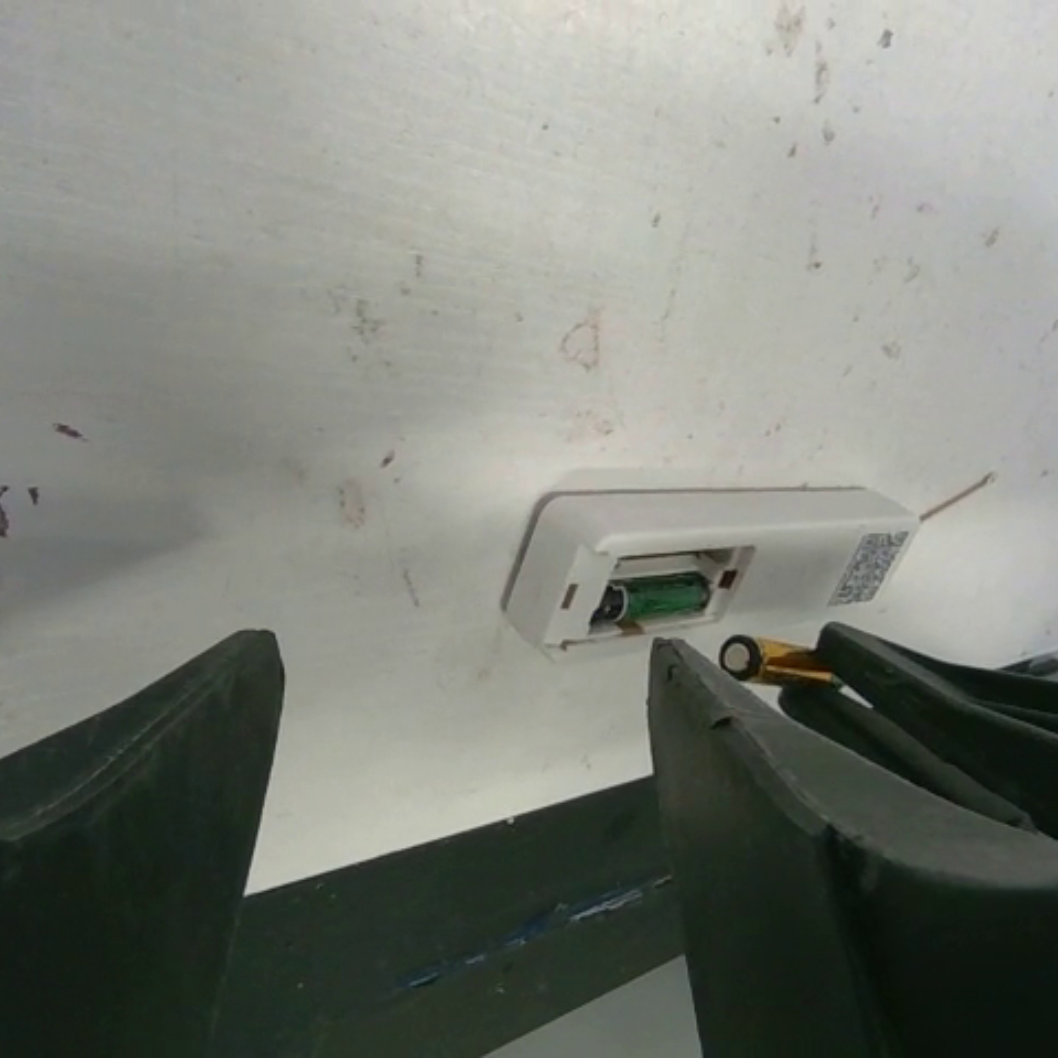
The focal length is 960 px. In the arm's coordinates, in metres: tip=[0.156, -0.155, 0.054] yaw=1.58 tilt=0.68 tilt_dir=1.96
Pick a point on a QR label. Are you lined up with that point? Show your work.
QR label: at (880, 545)
Spot straight below the gripper: (317, 504)
Offset right in the picture ≈ 0.168 m
Offset up in the picture ≈ -0.072 m
Picture right, in the arm's axes = (cos(yaw), sin(yaw)) = (cos(1.58), sin(1.58)) = (-0.009, 1.000)
Picture up, in the arm's axes = (-sin(yaw), cos(yaw)) = (-1.000, -0.009)
Move = offset right × picture right + offset up × picture up = 0.168 × (-0.009, 1.000) + (-0.072) × (-1.000, -0.009) = (0.070, 0.169) m
Target = tip + move = (0.156, -0.155) + (0.070, 0.169) = (0.226, 0.014) m
Distance to move = √(0.070² + 0.169²) = 0.183 m
Lined up (within 0.02 m)? 0.183 ≥ 0.02, so no
